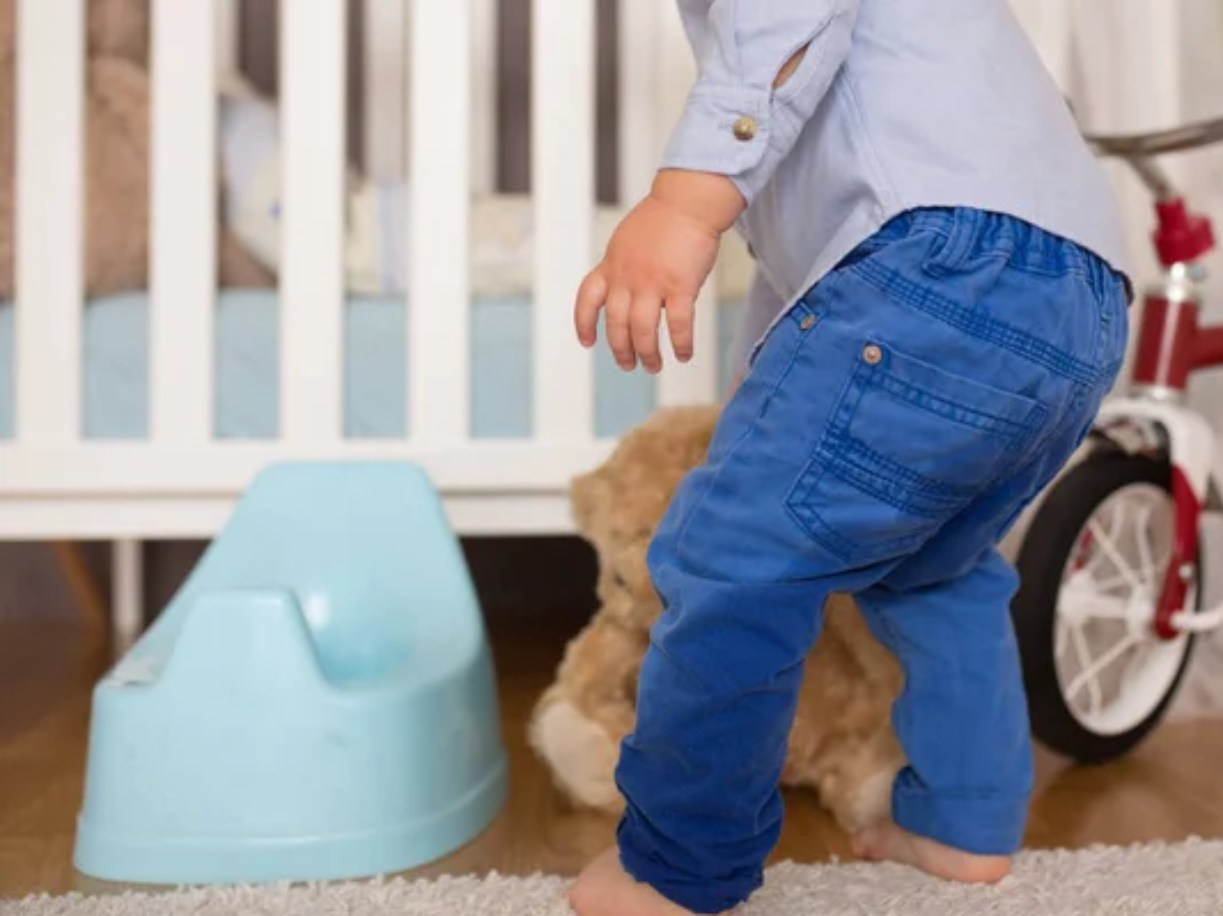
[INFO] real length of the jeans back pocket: 13 cm
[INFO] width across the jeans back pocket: 9 cm
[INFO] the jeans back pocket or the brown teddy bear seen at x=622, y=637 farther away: the brown teddy bear
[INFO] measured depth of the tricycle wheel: 148 cm
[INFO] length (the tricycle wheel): 23 cm
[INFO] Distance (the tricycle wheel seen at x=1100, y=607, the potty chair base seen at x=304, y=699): 60 cm
